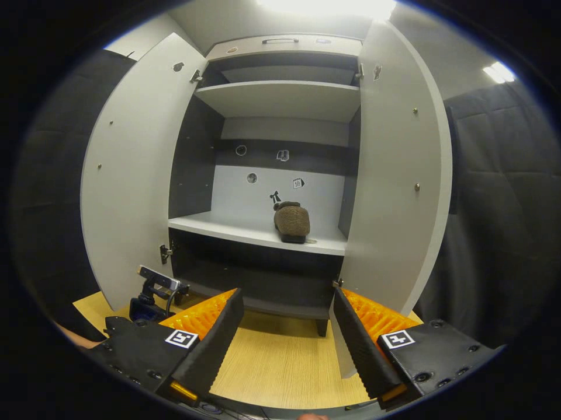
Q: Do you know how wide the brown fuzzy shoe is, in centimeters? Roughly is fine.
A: 8 cm
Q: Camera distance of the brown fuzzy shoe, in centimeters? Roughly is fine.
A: 40 cm
